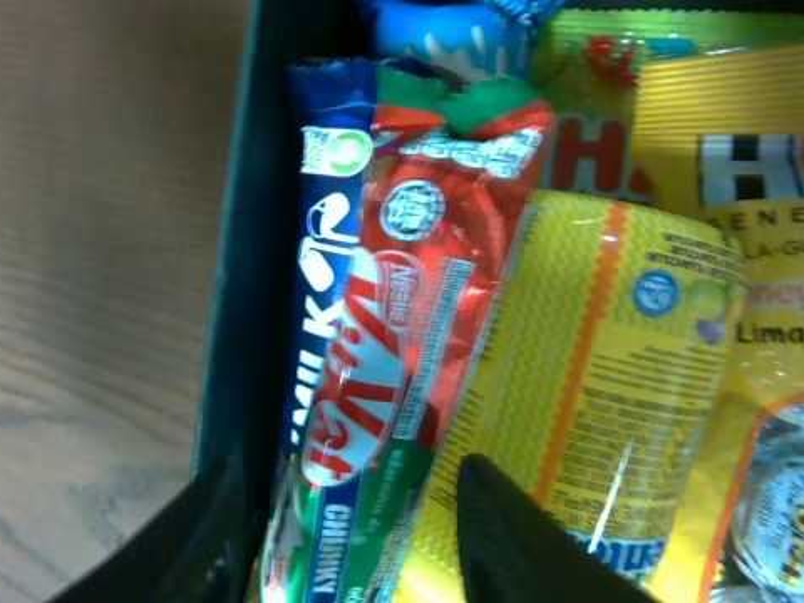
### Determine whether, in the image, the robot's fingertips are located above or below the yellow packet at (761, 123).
Below

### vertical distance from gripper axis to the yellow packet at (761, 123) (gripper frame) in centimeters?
5.8 centimetres up

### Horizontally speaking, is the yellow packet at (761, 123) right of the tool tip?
Yep

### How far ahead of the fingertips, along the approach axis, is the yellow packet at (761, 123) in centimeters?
4.8 centimetres

